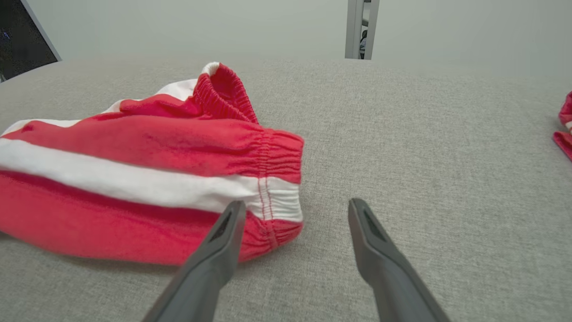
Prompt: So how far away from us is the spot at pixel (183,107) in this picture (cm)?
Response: 19.7 cm

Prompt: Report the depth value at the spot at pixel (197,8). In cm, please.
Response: 68.3 cm

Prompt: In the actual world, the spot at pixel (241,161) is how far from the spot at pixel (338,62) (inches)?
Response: 11.8 in

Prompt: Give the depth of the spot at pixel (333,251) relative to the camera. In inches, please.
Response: 5.5 in

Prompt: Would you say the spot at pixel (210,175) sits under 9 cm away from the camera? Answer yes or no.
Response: no

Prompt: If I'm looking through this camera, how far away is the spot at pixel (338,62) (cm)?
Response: 36.1 cm

